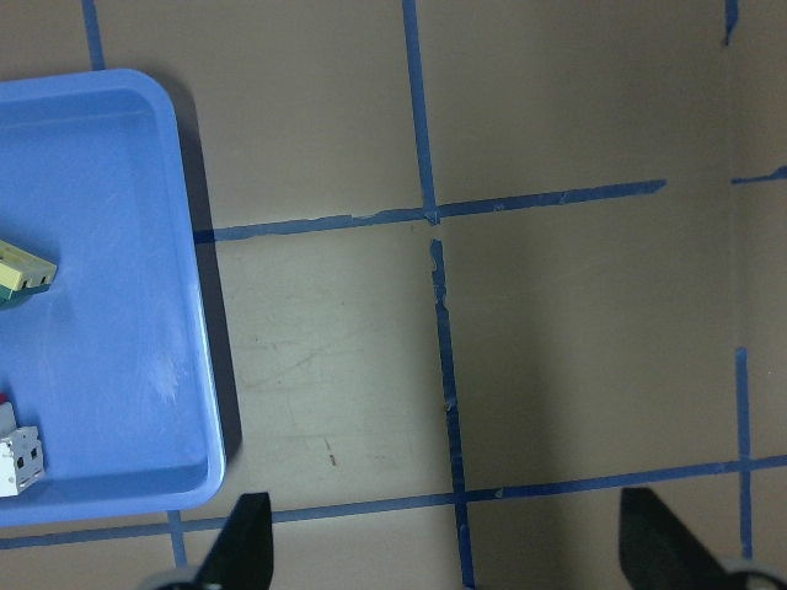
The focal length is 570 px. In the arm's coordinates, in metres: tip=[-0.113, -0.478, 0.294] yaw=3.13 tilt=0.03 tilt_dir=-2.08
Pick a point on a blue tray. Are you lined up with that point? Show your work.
Blue tray: pixel (202, 368)
Where the gripper would land: (409, 337)
Error right in the image ~ -0.157 m
Error up in the image ~ -0.016 m
Image right, in the arm's axes = (cos(yaw), sin(yaw)) = (cos(3.13), sin(3.13)) = (-1.000, 0.012)
Image up, in the arm's axes = (-sin(yaw), cos(yaw)) = (-0.012, -1.000)
Move = error right * image right + error up * image up = -0.157 * (-1.000, 0.012) + (-0.016) * (-0.012, -1.000) = (0.157, 0.014) m
New position = tip + move = (-0.113, -0.478) + (0.157, 0.014) = (0.044, -0.464) m
Distance to move = sqrt(0.157**2 + 0.014**2) = 0.158 m
Lined up (within 0.02 m)? 0.158 >= 0.02, so no
